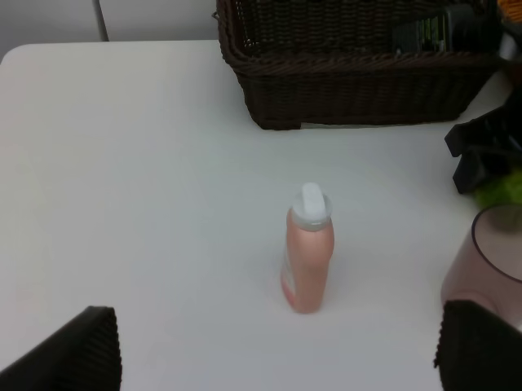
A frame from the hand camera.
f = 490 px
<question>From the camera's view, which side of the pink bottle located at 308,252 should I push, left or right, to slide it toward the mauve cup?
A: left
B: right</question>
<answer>A</answer>
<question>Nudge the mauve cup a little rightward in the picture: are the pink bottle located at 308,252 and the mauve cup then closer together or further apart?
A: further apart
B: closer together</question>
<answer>A</answer>
